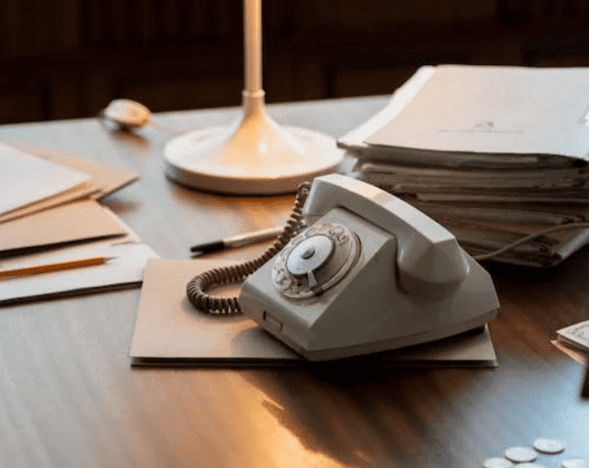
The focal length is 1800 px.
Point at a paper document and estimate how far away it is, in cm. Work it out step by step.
Position in the image: (243, 334)
Opposite edges: (137, 315), (494, 365)
Size in pixels = sqrt((494 - 137)^2 + (365 - 315)^2) = 360 px
Physical size: about 32.2 cm
Distance from the camera = focal length * physical size / size in pixels = 1800 * 32.2 / 360 = 161.0 cm
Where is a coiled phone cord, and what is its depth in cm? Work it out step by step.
Position in the image: (242, 267)
Opposite edges: (198, 308), (310, 186)
Size in pixels = sqrt((310 - 198)^2 + (308 - 186)^2) = 166 px
Physical size: about 15.9 cm
Distance from the camera = focal length * physical size / size in pixels = 1800 * 15.9 / 166 = 172.4 cm
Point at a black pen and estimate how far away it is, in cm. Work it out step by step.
Position in the image: (238, 240)
Opposite edges: (190, 251), (281, 230)
Size in pixels = sqrt((281 - 190)^2 + (251 - 230)^2) = 93 px
Physical size: about 9.5 cm
Distance from the camera = focal length * physical size / size in pixels = 1800 * 9.5 / 93 = 183.9 cm
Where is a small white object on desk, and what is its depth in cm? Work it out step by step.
Position in the image: (127, 113)
Opposite edges: (102, 110), (150, 117)
Size in pixels = sqrt((150 - 102)^2 + (117 - 110)^2) = 49 px
Physical size: about 6.1 cm
Distance from the camera = focal length * physical size / size in pixels = 1800 * 6.1 / 49 = 224.1 cm
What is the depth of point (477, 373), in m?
1.563
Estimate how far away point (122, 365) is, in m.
1.576
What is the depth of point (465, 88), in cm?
195.5
